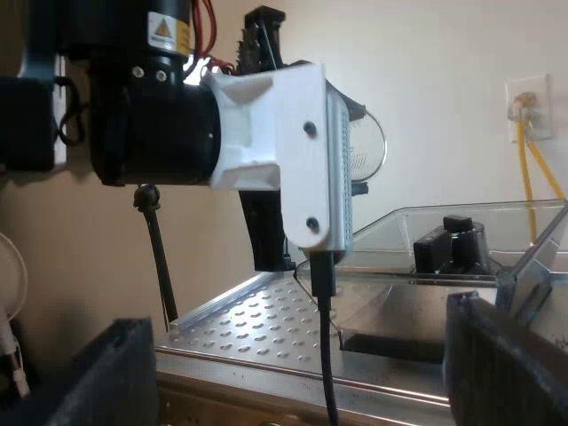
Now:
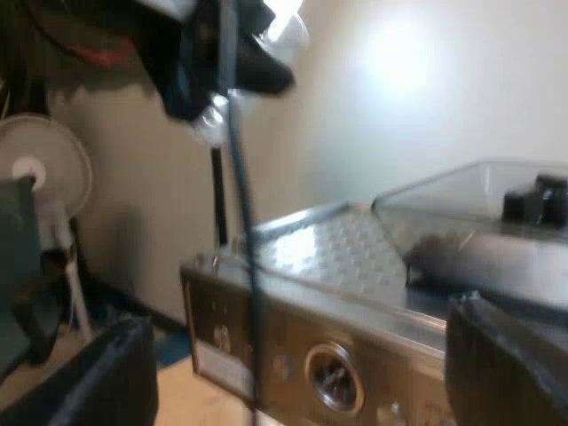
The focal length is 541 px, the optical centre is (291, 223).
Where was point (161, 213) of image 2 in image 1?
[105, 301]
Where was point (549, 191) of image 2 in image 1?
[456, 233]
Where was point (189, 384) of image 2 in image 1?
out of view
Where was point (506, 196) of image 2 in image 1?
[415, 244]
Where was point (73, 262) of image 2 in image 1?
[20, 369]
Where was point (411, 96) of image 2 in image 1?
hidden
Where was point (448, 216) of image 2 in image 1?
[365, 274]
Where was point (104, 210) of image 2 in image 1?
[45, 308]
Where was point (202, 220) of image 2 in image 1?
[150, 301]
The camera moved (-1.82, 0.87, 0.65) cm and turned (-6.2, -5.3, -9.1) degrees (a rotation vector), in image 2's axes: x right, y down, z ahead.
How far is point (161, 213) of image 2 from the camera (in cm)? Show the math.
Same point in image 1: (105, 301)
Lens distortion: small
Without the rotation = (105, 301) rotated by (6.2, 5.3, 9.1) degrees = (155, 215)
Disparity in x = 155 − 161 = -6 px, too small to triangulate
Depth ≈ 206.5 cm
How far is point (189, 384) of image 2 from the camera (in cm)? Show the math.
Same point in image 1: out of view, so can't triangulate
Depth ≈ 81.7 cm
